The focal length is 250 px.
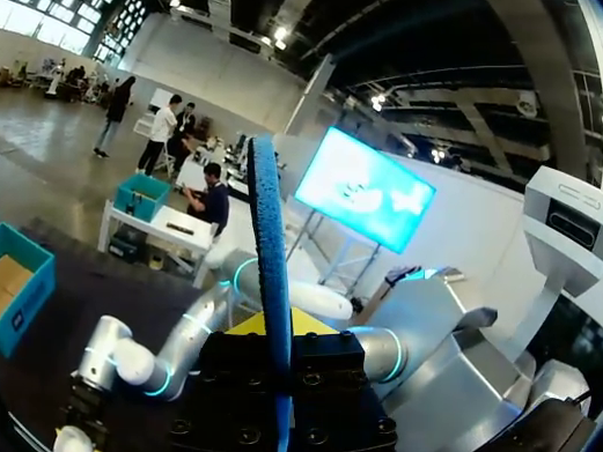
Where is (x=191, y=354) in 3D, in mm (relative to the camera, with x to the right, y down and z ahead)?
(-260, 318, 494)

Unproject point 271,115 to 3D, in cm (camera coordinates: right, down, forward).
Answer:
(-93.3, -357.4, 727.6)

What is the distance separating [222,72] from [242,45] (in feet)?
3.798

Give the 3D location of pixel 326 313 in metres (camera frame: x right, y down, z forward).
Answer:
(0.035, 0.117, 0.312)

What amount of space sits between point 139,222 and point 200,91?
7186 millimetres

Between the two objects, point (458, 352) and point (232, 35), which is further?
point (232, 35)

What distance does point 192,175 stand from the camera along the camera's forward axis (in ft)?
11.630

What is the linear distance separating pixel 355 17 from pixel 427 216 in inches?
169.87

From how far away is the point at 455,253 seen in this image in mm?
2444

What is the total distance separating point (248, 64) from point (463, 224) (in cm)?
759.8

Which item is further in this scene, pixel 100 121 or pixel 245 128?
pixel 245 128

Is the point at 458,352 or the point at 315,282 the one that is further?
the point at 315,282

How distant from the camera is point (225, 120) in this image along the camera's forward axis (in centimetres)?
697.9

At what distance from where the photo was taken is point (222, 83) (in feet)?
21.845

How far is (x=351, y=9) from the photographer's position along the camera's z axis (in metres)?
3.490

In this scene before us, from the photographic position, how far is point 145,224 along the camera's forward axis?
1.293 meters

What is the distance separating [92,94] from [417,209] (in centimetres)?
939.7

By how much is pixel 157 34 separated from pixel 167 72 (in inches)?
64.28

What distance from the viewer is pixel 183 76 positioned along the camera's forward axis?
245.05 inches

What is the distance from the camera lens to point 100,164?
306.1 centimetres

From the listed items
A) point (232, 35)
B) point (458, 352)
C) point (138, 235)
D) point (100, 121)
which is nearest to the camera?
point (458, 352)

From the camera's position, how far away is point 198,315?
0.555 metres

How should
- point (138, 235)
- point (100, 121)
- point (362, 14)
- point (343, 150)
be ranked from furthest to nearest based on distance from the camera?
1. point (100, 121)
2. point (362, 14)
3. point (343, 150)
4. point (138, 235)
